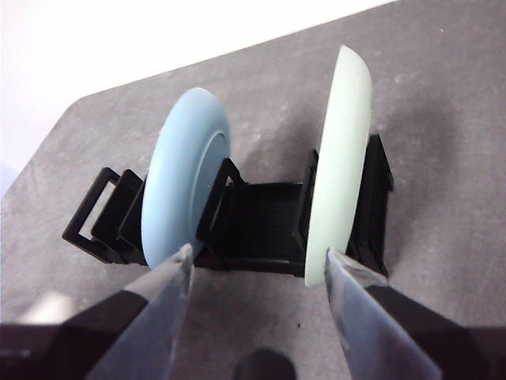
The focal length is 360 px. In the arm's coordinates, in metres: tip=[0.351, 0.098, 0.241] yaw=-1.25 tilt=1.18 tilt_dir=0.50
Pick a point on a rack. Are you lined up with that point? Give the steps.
Rack: pixel (262, 221)
Spot straight below the gripper: below the image
Gap right in the image: about -0.085 m
Gap up in the image: about 0.201 m
Image right, in the arm's axes = (cos(yaw), sin(yaw)) = (cos(-1.25), sin(-1.25)) = (0.315, -0.949)
Image up, in the arm's axes = (-sin(yaw), cos(yaw)) = (0.949, 0.315)
Move = gap right * image right + gap up * image up = -0.085 * (0.315, -0.949) + 0.201 * (0.949, 0.315) = (0.164, 0.144) m
Target = tip + move = (0.351, 0.098) + (0.164, 0.144) = (0.515, 0.242) m
Distance to move = sqrt(0.164^2 + 0.144^2) = 0.218 m
Lined up (within 0.02 m)? 0.218 >= 0.02, so no
